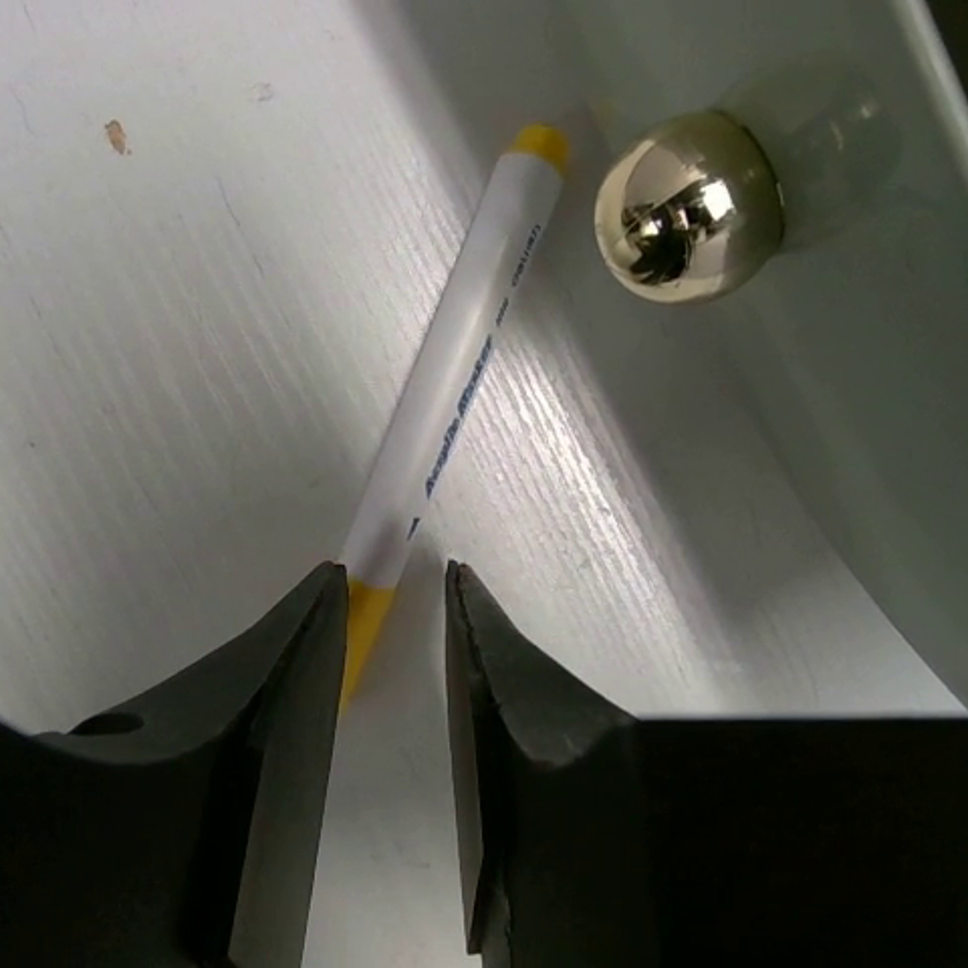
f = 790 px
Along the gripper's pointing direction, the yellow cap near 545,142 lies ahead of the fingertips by 2.4 inches.
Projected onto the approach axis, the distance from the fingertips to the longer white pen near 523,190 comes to 2.2 inches.
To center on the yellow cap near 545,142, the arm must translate right.
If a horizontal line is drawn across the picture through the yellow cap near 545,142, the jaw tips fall below it.
